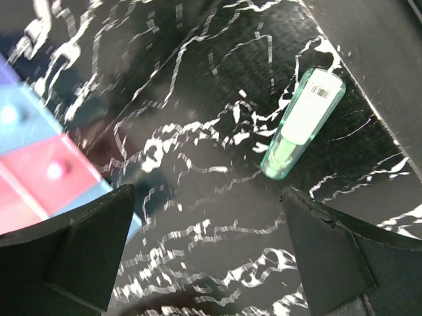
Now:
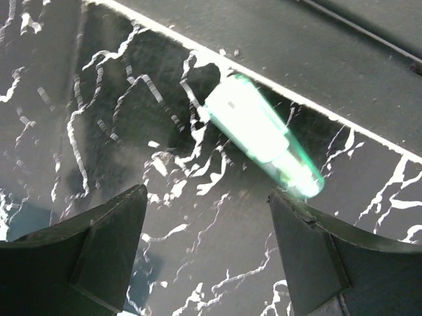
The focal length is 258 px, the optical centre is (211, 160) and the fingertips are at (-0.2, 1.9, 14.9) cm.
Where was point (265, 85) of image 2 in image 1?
[359, 91]
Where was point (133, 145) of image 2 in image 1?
[226, 86]
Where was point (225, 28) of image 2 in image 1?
[353, 30]
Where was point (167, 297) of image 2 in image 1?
[175, 218]
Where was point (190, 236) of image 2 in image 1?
[225, 180]
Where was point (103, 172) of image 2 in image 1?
[188, 95]
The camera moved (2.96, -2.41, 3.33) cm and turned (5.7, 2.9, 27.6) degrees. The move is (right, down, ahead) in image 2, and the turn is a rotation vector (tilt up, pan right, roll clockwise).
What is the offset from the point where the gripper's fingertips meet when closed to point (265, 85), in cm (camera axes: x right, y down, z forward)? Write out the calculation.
Match in image 1: (359, 91)
Lens distortion: small
Corrected for the turn = (359, 91) rotated by (-5.7, -2.9, -27.6) degrees = (298, 64)
Shift in x = 298 - 265 = 33 px
Pixels from centre = 298 - 211 = 87 px
Depth = (focal length * move right - pixels from centre * move ahead) / shift = (258 * 2.96 - 87 * 3.33) / 33 = (763.68 - 289.71) / 33 = 473.97 / 33 = 14.4 cm
Right of the camera = (x - centre x) * depth / focal length = (265 - 211) * 14.4 / 258 = 3.0 cm
Down from the camera = (y - centre y) * depth / focal length = (85 - 160) * 14.4 / 258 = -4.2 cm
Offset = (right, down, depth) - fingertips = (3.0, -4.2, 14.4) - (-0.2, 1.9, 14.9) = (3.2, -6.1, -0.5) cm
Would the fingertips close on that exact spot? no
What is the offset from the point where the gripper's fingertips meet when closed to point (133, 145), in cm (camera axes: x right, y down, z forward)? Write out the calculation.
Match in image 1: (226, 86)
Lens distortion: small
Corrected for the turn = (226, 86) rotated by (-5.7, -2.9, -27.6) degrees = (184, 117)
Shift in x = 184 - 133 = 51 px
Pixels from centre = 184 - 211 = -27 px
Depth = (focal length * move right - pixels from centre * move ahead) / shift = (258 * 2.96 - (-27) * 3.33) / 51 = (763.68 - (-89.91)) / 51 = 853.59 / 51 = 16.7 cm
Right of the camera = (x - centre x) * depth / focal length = (133 - 211) * 16.7 / 258 = -5.0 cm
Down from the camera = (y - centre y) * depth / focal length = (145 - 160) * 16.7 / 258 = -1.0 cm
Offset = (right, down, depth) - fingertips = (-5.0, -1.0, 16.7) - (-0.2, 1.9, 14.9) = (-4.8, -2.9, 1.8) cm
Would the fingertips close on that exact spot? no
